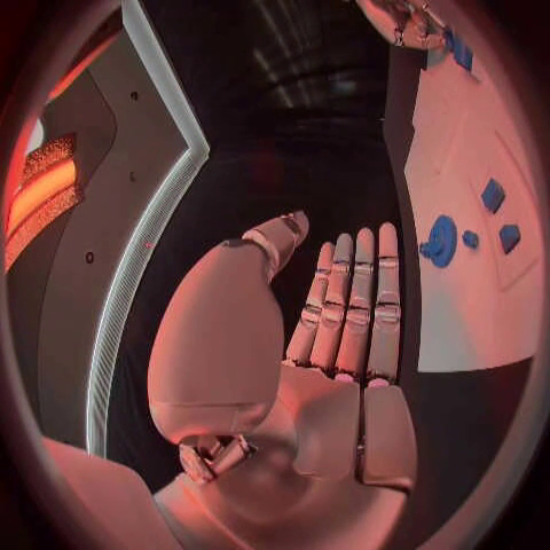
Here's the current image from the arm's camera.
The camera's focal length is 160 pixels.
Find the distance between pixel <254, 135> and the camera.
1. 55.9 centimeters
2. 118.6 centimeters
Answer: 2
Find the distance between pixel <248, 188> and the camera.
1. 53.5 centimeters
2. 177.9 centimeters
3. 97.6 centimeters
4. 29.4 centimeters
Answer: 3
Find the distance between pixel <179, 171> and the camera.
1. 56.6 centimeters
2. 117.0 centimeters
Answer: 2
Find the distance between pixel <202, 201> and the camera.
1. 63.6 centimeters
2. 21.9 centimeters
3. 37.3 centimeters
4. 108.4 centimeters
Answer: 4
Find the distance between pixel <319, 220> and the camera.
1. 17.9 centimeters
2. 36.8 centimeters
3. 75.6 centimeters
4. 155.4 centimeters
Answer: 3
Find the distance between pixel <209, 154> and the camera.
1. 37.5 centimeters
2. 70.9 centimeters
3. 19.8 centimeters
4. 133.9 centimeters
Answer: 4
